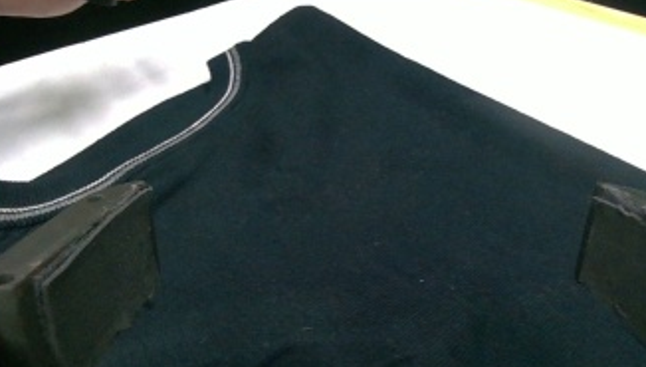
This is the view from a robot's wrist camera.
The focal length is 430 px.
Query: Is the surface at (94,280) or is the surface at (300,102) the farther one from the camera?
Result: The surface at (300,102)
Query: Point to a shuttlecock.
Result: Not in this picture
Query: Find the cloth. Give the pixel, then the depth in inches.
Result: (377,145), 10.1 inches
